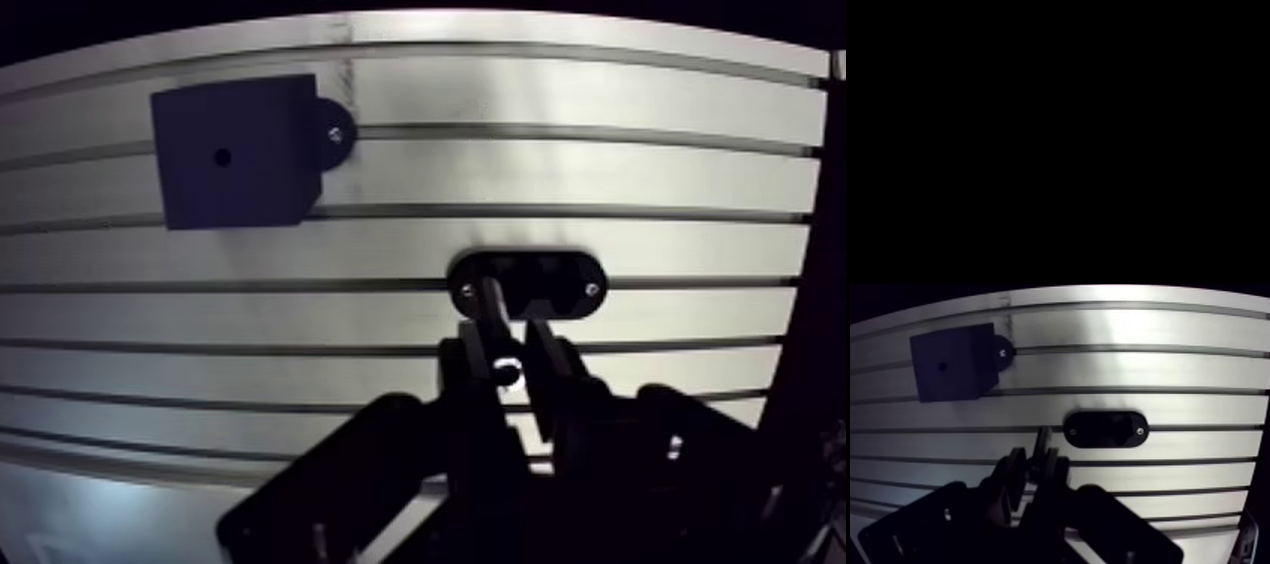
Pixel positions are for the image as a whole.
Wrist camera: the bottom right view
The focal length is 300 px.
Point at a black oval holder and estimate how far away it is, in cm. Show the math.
Location: (1104, 430)
Opposite edges: (1063, 428), (1149, 428)
Size in pixels = 1149 - 1063 = 86 px
True size ≈ 10.4 cm
Distance = focal length * true size / size in pixels = 300 * 10.4 / 86 = 36.3 cm
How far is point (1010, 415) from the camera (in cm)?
36.9
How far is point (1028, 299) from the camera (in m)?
0.31
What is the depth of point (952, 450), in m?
0.39
